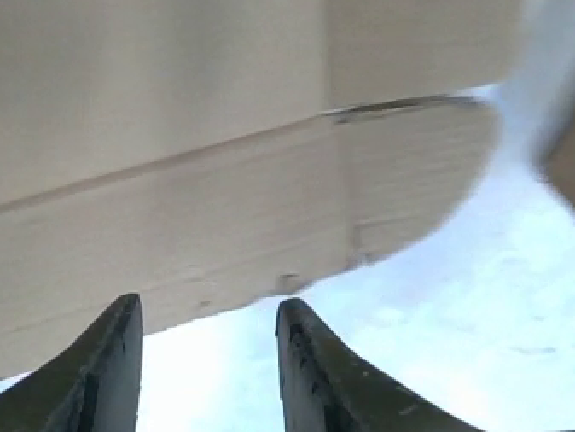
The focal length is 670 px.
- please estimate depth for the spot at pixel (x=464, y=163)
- Roughly 0.26 m from the viewpoint.
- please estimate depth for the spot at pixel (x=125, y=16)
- Roughly 0.18 m from the viewpoint.
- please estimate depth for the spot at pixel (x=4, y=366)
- Roughly 0.23 m from the viewpoint.
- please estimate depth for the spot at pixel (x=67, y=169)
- Roughly 0.20 m from the viewpoint.
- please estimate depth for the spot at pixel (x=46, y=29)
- Roughly 0.18 m from the viewpoint.
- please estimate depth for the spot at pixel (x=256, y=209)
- Roughly 0.24 m from the viewpoint.
